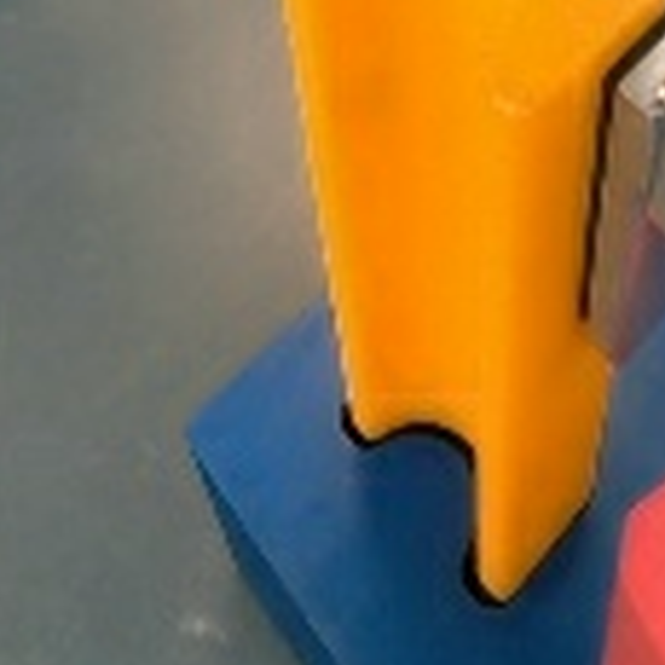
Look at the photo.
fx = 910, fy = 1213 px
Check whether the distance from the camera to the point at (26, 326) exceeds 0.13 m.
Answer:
yes
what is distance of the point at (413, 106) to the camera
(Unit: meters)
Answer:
approximately 0.144 m
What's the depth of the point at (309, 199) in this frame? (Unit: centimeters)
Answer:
approximately 30.4 cm
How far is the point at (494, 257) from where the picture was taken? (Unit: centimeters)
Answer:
approximately 11.8 cm
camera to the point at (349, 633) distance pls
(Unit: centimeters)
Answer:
approximately 17.9 cm
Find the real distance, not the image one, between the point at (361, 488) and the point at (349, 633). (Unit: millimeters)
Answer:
approximately 24 mm
